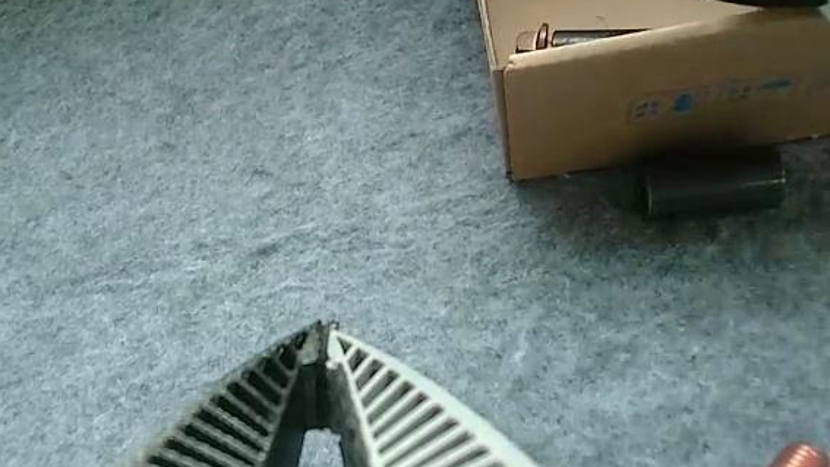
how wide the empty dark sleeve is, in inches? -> 0.7 inches
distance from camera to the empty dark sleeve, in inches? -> 6.9 inches
